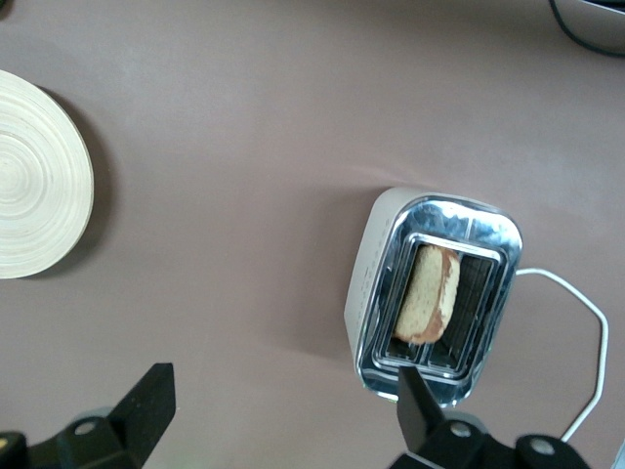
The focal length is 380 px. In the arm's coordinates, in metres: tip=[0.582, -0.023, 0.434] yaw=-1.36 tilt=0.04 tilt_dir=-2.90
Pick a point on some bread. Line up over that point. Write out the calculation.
Bread: at (426, 308)
Spot straight below the gripper: (305, 231)
Error right in the picture ≈ 0.126 m
Error up in the picture ≈ -0.050 m
Picture right, in the arm's axes = (cos(yaw), sin(yaw)) = (cos(-1.36), sin(-1.36)) = (0.209, -0.978)
Picture up, in the arm's axes = (-sin(yaw), cos(yaw)) = (0.978, 0.209)
Move = error right × picture right + error up × picture up = 0.126 × (0.209, -0.978) + (-0.050) × (0.978, 0.209) = (-0.023, -0.134) m
New position = tip + move = (0.582, -0.023) + (-0.023, -0.134) = (0.559, -0.157) m
Distance to move = √((-0.023)² + (-0.134)²) = 0.136 m
Lined up before moving (within 0.02 m)? 0.136 ≥ 0.02, so no
